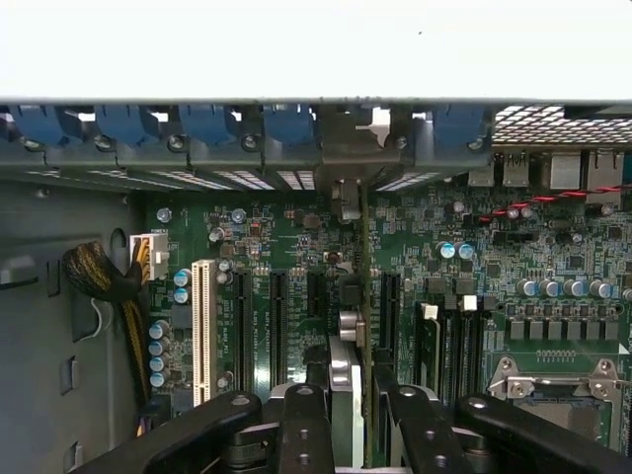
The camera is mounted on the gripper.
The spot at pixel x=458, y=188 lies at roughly 0.211 m from the camera.
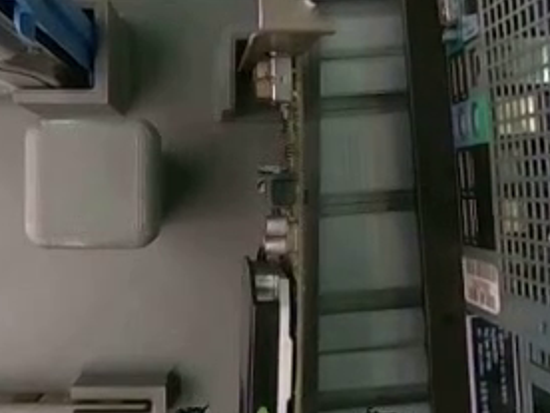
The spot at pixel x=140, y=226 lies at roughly 0.171 m from the camera.
